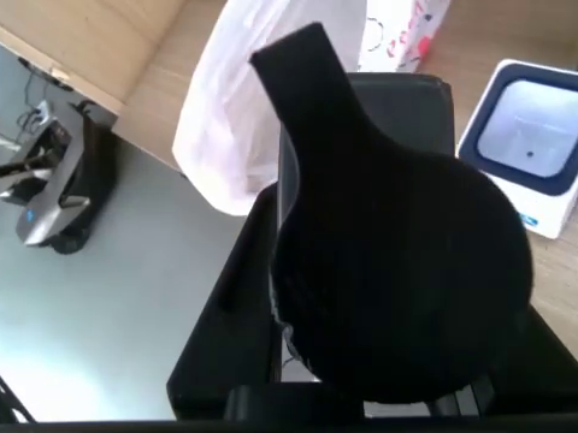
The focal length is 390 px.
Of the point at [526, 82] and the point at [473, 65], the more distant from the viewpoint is the point at [473, 65].
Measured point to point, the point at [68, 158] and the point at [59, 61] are 3.9 feet apart.
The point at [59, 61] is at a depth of 2.0 feet.
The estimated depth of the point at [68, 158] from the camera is 5.5 feet.
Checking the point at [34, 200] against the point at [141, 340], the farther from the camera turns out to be the point at [34, 200].
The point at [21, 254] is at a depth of 6.6 feet.
